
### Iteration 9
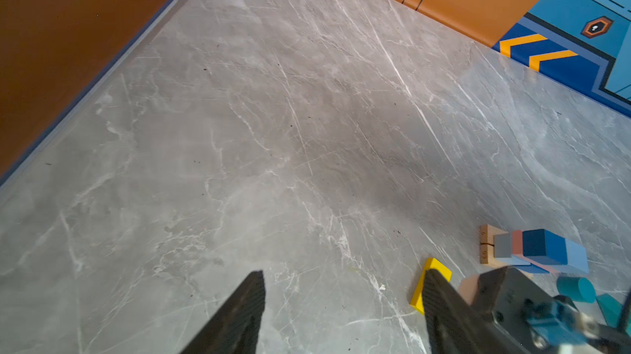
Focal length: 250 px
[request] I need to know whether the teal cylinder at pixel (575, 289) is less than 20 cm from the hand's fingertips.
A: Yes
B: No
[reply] B

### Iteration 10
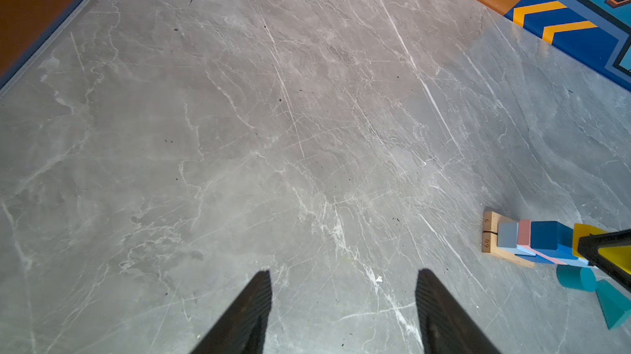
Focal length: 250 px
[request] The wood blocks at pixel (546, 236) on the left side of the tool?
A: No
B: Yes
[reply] A
